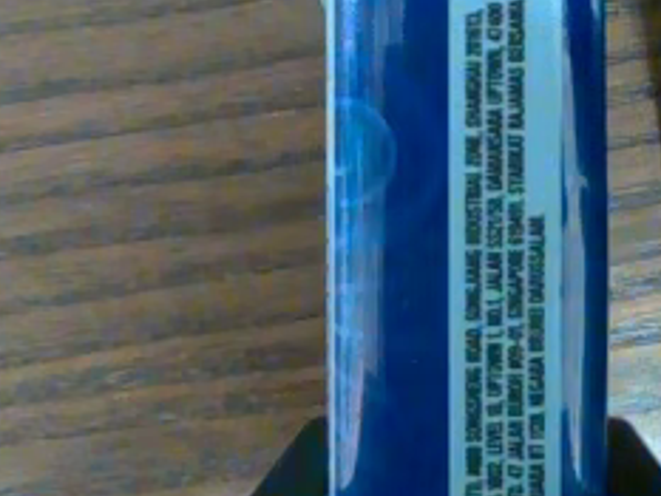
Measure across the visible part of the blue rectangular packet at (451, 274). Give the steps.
Actual size: about 2.1 cm
Opposite edges: (330, 276), (605, 273)
Size in pixels = sqrt((605 - 330)^2 + (276 - 273)^2) = 275 px
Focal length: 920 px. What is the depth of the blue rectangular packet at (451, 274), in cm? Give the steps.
Depth = focal length * actual size / size in pixels = 920 * 2.1 / 275 = 7.0 cm
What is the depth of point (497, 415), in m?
0.068
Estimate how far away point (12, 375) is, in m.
0.098
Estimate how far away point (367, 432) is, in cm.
6.7
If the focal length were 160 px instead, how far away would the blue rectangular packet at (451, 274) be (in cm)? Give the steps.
Depth = focal length * actual size / size in pixels = 160 * 2.1 / 275 = 1.2 cm
